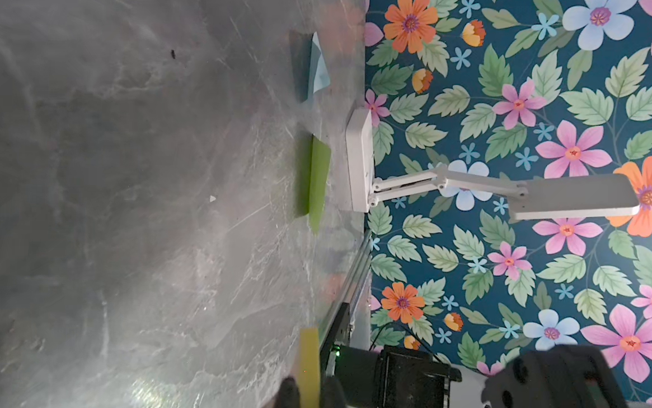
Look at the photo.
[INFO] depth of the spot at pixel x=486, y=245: 71 cm
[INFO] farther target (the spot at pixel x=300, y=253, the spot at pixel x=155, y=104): the spot at pixel x=300, y=253
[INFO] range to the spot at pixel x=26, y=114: 12 cm
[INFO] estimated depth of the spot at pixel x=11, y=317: 12 cm
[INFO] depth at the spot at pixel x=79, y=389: 14 cm
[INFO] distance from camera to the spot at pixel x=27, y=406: 13 cm
